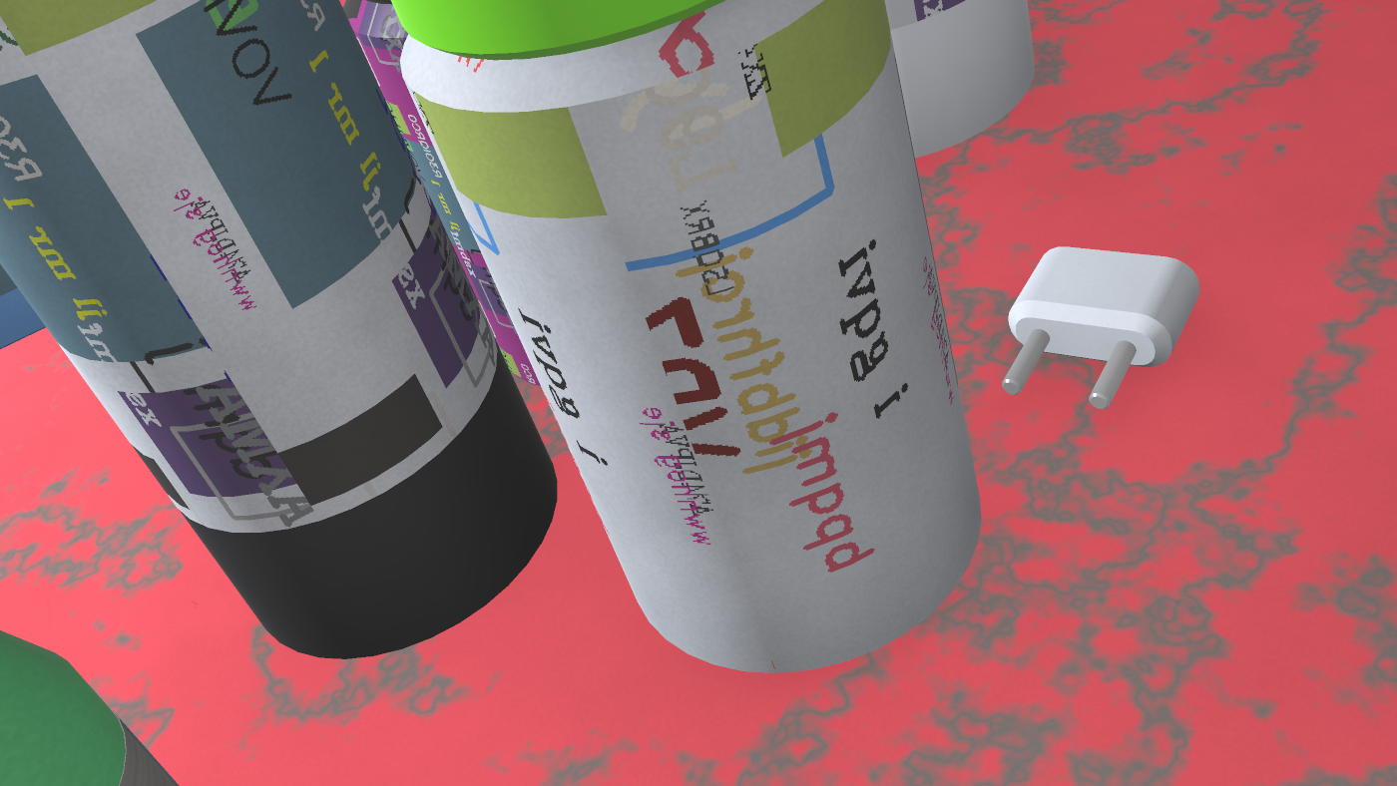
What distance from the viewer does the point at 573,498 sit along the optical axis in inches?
12.06

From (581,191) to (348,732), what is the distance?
0.142 meters

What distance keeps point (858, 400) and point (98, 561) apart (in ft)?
0.729

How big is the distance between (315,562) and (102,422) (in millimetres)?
158

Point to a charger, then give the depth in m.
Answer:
(1101,313), 0.284 m

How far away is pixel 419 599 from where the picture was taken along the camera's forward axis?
0.278m

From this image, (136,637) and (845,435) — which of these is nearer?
(845,435)

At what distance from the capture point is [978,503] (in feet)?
0.843

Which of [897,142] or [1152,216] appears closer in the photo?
[897,142]

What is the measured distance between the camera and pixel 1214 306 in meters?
0.297

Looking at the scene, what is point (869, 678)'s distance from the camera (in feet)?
0.805

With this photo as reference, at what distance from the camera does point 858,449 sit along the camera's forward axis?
21.5cm

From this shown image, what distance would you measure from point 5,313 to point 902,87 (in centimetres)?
29.8

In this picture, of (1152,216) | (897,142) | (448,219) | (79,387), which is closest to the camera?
(897,142)

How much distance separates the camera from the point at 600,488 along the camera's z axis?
23.2 centimetres

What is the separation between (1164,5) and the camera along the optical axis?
40.7 centimetres

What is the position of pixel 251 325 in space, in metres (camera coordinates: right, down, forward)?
(-0.078, -0.012, 0.232)

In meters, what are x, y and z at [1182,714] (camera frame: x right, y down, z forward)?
(0.081, 0.054, 0.223)
